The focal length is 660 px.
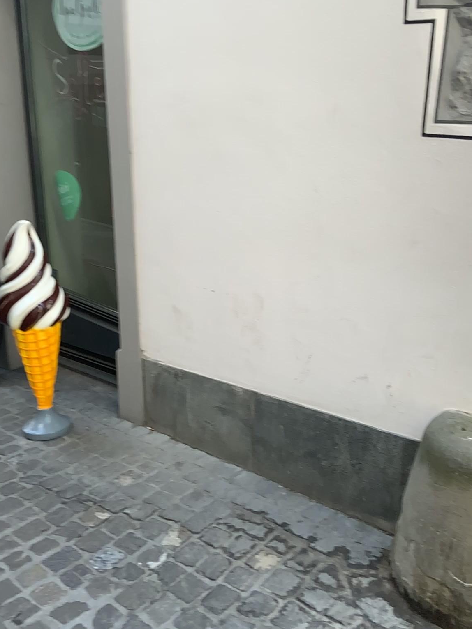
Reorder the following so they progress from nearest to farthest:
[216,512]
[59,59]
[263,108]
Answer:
[263,108], [216,512], [59,59]

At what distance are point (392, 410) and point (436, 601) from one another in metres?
0.53

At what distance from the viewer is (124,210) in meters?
2.67

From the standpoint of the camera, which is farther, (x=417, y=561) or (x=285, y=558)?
(x=285, y=558)

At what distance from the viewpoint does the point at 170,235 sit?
2533 mm

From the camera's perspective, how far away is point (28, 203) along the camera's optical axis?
3.69 meters

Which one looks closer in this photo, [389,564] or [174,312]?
[389,564]

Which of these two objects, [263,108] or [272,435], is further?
[272,435]

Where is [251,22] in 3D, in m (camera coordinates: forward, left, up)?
(2.02, -0.05, 0.91)

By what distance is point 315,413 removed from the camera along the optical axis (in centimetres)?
220

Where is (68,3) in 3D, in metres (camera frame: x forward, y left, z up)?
(3.12, 0.80, 1.49)

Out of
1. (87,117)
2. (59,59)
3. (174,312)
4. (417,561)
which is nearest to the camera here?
(417,561)

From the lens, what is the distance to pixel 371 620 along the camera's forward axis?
175 cm

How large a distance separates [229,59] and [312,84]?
35 cm

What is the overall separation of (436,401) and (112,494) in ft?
4.05

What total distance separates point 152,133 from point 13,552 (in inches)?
60.8

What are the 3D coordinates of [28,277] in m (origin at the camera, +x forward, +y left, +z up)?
(2.78, 0.88, 0.15)

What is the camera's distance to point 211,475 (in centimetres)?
250

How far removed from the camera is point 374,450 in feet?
6.72

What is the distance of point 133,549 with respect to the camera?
210cm

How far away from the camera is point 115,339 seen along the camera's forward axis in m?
3.43

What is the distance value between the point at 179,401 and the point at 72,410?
2.37ft

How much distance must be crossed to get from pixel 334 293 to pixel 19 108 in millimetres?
2312
